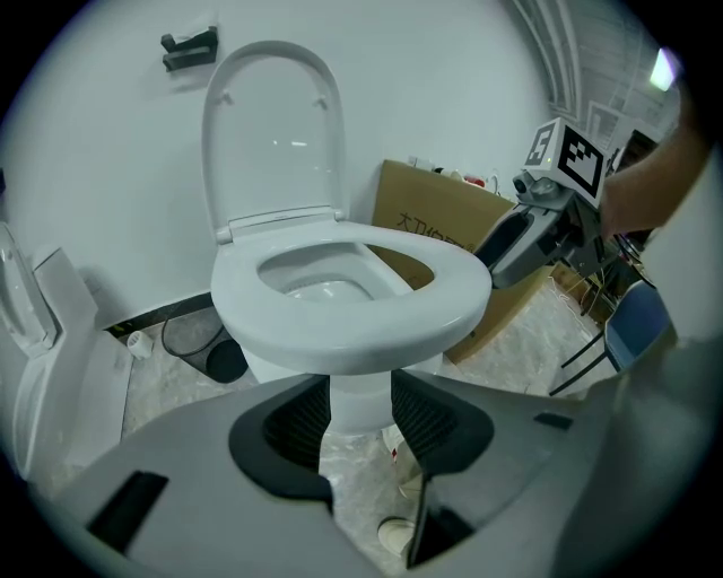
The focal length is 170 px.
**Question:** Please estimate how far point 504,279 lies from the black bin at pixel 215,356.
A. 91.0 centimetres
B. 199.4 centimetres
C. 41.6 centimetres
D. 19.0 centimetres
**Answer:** A

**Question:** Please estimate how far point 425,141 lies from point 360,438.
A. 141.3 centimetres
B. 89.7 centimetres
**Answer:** A

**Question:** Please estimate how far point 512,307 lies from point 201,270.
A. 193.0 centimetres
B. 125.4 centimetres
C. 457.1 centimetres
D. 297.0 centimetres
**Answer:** B

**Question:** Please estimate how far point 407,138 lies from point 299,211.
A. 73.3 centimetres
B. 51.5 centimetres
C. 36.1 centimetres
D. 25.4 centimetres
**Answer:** A

